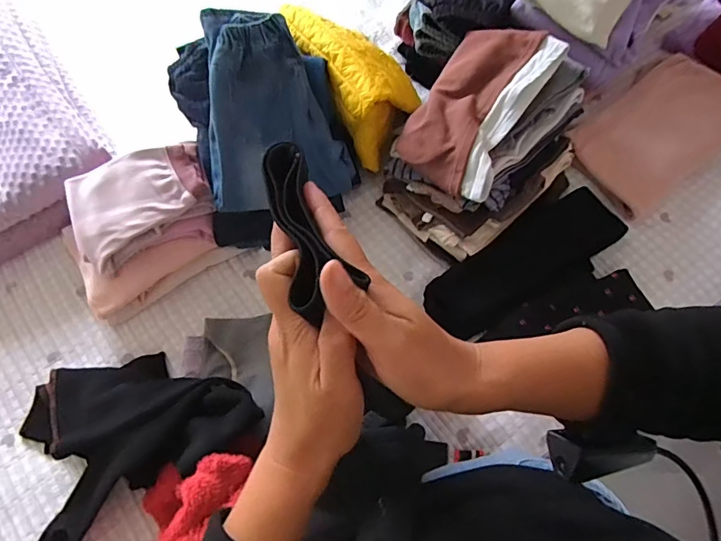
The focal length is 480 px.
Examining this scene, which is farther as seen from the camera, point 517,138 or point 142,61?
point 142,61

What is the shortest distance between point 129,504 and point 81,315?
38.2 centimetres

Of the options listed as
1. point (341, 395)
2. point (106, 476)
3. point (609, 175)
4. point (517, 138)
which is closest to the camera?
point (341, 395)

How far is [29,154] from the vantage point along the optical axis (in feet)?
3.164

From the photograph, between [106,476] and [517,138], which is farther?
[517,138]

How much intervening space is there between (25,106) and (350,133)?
695 millimetres

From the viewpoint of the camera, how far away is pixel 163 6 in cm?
138.5

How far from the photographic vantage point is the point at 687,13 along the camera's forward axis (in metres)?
1.164

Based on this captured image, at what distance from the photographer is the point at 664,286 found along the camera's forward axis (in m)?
0.949

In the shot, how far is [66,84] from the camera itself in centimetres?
116.0

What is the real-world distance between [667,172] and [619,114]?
16.3 centimetres

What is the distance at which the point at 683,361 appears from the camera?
0.951 ft

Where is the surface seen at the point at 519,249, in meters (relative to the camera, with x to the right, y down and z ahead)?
(0.312, -0.042, 0.939)

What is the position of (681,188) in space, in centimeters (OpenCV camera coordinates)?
(68.8, -17.6, 102.3)

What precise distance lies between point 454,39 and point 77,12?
1033mm

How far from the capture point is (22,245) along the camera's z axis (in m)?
1.011

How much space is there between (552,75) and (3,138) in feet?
3.632

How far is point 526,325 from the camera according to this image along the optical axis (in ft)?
2.872

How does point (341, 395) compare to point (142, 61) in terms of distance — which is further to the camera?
point (142, 61)

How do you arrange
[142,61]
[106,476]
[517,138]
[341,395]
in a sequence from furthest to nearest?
[142,61] → [517,138] → [106,476] → [341,395]

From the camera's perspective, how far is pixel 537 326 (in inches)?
34.44

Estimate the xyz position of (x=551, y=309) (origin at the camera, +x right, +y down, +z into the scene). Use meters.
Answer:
(0.352, 0.072, 0.881)

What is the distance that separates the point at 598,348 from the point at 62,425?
872 mm
